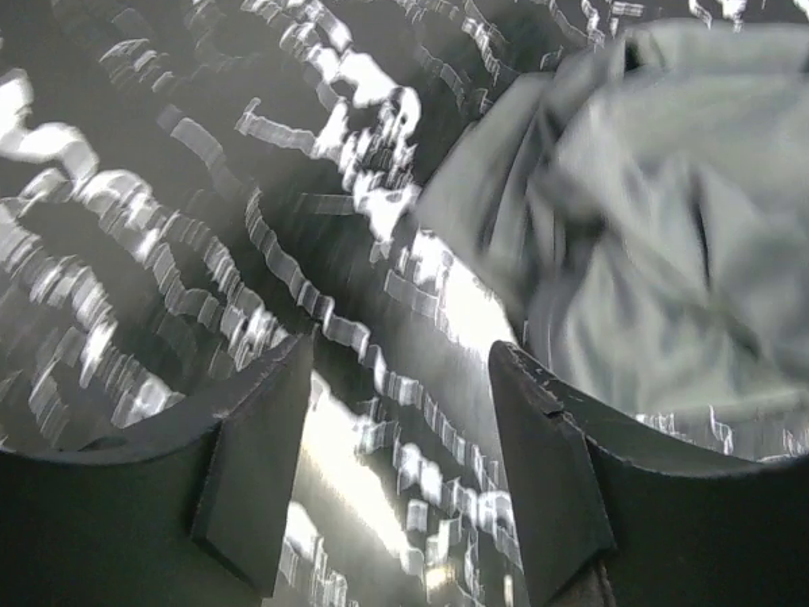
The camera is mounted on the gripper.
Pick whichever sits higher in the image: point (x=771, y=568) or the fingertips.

the fingertips

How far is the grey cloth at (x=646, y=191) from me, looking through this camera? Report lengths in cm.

22

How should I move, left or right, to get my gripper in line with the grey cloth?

right

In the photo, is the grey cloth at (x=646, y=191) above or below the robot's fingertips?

above

